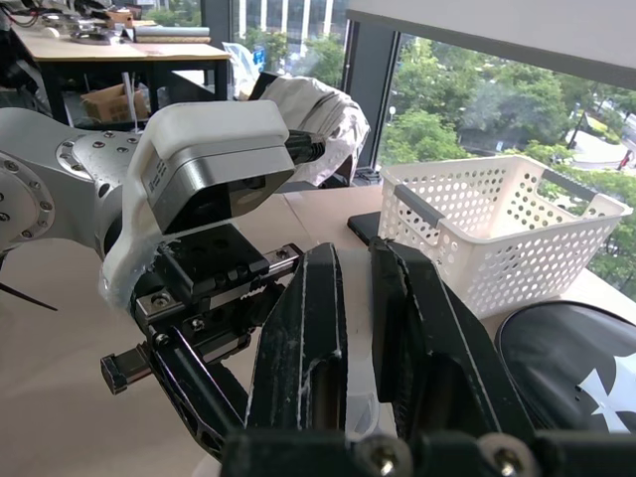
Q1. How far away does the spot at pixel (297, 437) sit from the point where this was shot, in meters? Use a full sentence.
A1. The distance between the lens and the spot at pixel (297, 437) is 0.052 meters.

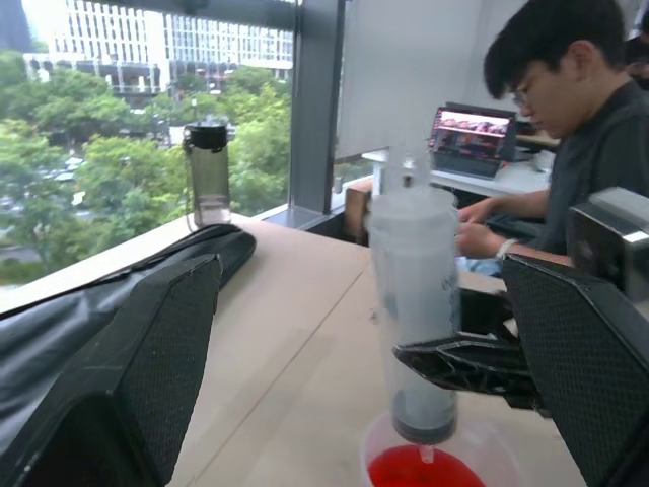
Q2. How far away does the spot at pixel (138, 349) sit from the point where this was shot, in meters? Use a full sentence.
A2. The distance between the lens and the spot at pixel (138, 349) is 0.062 meters.

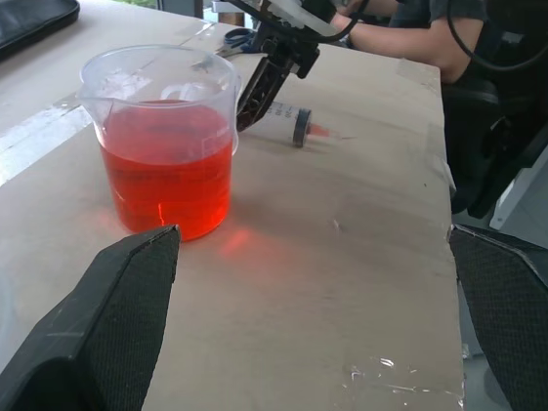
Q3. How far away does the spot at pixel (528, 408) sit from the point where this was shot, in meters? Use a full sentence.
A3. The distance between the lens and the spot at pixel (528, 408) is 0.067 meters.

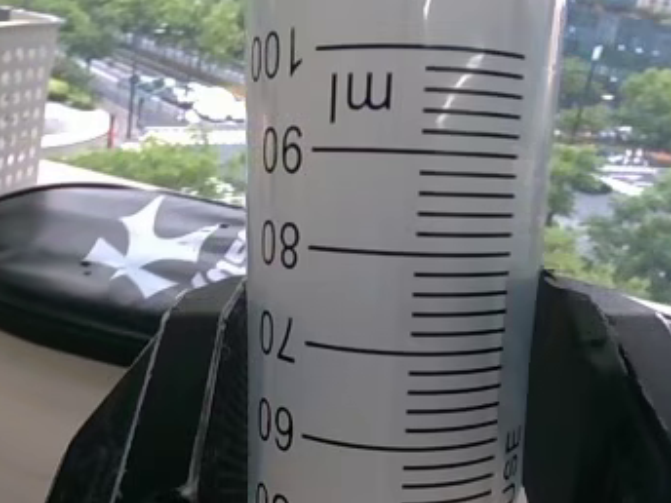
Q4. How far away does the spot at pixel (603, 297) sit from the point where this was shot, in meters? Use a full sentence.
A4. The distance between the lens and the spot at pixel (603, 297) is 0.082 meters.

